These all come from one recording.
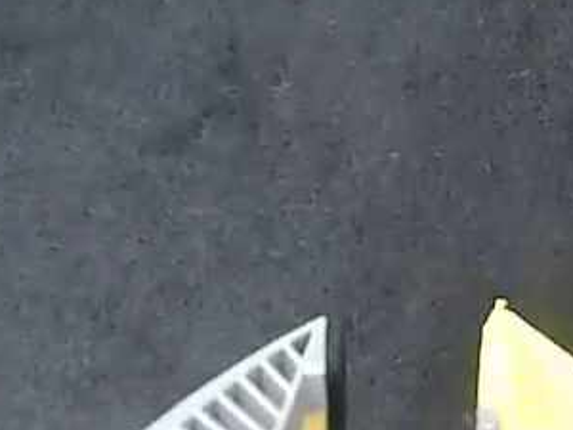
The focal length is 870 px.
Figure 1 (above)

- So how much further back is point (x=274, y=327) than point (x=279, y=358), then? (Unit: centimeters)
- About 3.7 cm.
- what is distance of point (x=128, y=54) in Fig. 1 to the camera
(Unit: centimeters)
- About 17.2 cm.
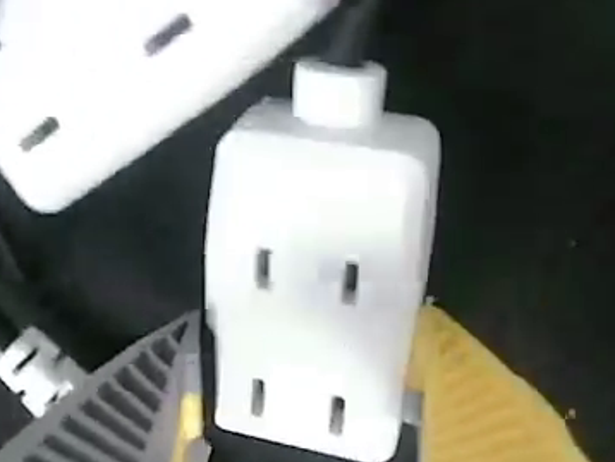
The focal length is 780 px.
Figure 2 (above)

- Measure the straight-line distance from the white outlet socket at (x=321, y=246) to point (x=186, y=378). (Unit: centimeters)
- About 2.8 cm.
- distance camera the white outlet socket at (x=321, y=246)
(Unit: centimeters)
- About 10.6 cm.
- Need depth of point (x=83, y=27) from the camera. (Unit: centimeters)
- About 10.0 cm.
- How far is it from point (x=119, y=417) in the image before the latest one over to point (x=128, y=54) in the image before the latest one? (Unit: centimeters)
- About 6.9 cm.
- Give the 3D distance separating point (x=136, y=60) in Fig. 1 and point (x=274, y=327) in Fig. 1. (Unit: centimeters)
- About 5.8 cm.
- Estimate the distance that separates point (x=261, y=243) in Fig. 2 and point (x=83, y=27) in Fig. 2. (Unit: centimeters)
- About 3.7 cm.
